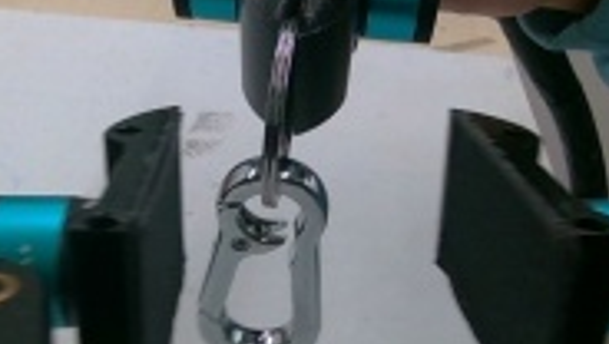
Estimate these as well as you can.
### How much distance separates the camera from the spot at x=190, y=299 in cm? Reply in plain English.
The picture puts the spot at x=190, y=299 at a depth of 33.5 centimetres.

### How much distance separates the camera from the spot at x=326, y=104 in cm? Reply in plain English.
The picture puts the spot at x=326, y=104 at a depth of 12.1 centimetres.

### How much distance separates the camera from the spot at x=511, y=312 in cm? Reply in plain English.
The picture puts the spot at x=511, y=312 at a depth of 8.8 centimetres.

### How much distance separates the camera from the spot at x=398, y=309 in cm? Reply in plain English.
The picture puts the spot at x=398, y=309 at a depth of 34.4 centimetres.

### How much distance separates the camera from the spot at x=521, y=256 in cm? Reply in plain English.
The picture puts the spot at x=521, y=256 at a depth of 8.5 centimetres.

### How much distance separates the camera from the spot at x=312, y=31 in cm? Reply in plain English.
The picture puts the spot at x=312, y=31 at a depth of 11.6 centimetres.

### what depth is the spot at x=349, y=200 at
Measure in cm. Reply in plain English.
In camera coordinates, the spot at x=349, y=200 has a depth of 40.6 centimetres.

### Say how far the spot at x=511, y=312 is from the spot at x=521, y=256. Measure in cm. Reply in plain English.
The 3D distance between the spot at x=511, y=312 and the spot at x=521, y=256 comes to 0.8 centimetres.

